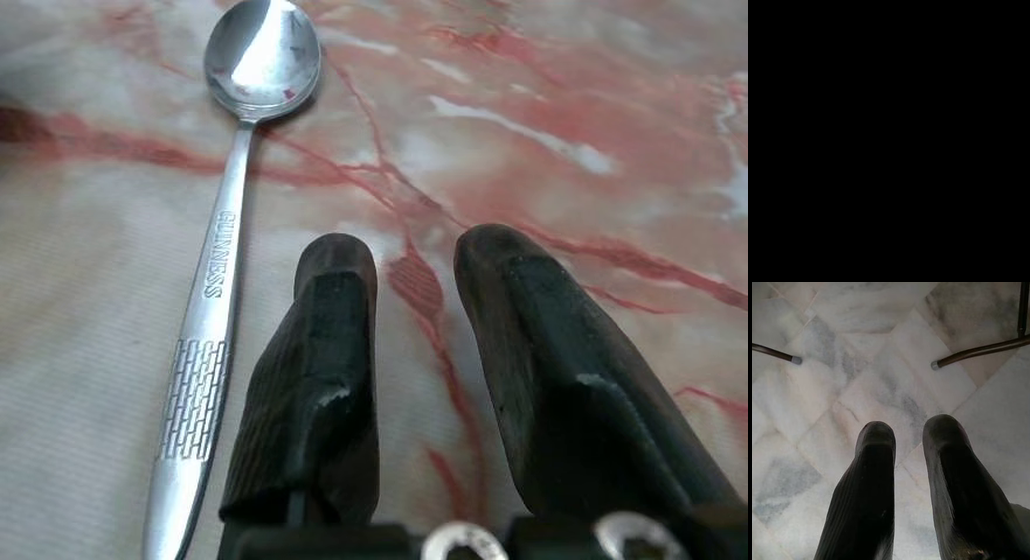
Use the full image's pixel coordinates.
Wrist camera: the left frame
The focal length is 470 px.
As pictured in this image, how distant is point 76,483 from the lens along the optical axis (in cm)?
8.8

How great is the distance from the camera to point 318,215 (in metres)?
0.134

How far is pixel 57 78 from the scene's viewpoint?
15.5 centimetres

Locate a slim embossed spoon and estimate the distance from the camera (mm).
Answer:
[223,257], 118 mm

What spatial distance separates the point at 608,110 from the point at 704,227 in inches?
2.53

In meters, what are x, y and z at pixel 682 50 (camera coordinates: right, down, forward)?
(0.155, -0.113, 0.237)

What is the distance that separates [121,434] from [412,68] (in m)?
0.164

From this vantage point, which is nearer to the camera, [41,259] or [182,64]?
[41,259]

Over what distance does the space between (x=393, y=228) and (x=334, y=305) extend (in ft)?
0.209

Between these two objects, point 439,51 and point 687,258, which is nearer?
point 687,258

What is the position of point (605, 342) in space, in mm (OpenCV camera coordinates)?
(30, 9, 61)

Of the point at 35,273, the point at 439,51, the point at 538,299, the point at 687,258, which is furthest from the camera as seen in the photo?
the point at 439,51

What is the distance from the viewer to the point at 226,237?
122 mm

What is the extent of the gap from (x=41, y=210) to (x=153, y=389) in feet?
0.203

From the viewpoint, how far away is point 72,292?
0.363 feet

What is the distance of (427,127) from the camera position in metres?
0.166

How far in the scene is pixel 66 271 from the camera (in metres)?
0.114

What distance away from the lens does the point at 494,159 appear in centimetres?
16.2
